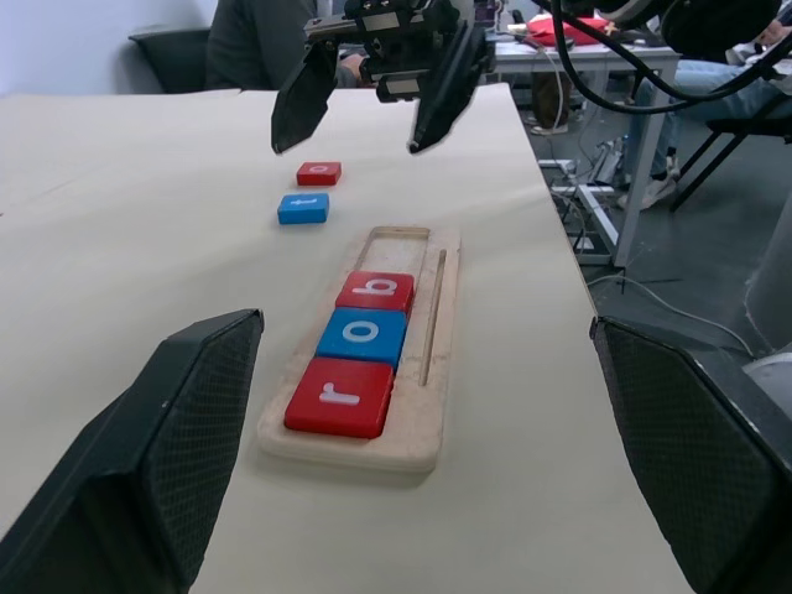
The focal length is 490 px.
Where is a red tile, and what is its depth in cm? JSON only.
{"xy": [318, 173], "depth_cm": 35.1}
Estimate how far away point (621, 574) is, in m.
0.11
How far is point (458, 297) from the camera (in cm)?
22.0
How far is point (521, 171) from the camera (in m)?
0.37
